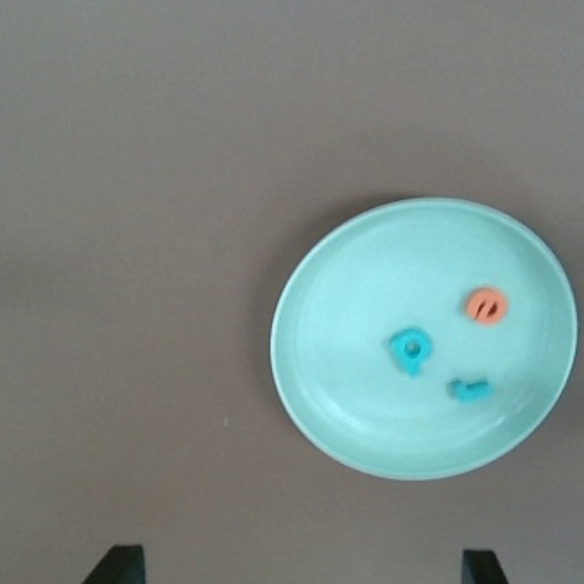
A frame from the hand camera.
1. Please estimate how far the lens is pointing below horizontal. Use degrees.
70°.
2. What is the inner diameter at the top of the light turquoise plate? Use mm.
189 millimeters.
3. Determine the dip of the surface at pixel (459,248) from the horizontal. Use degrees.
5°.
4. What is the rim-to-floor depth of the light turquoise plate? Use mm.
21 millimeters.
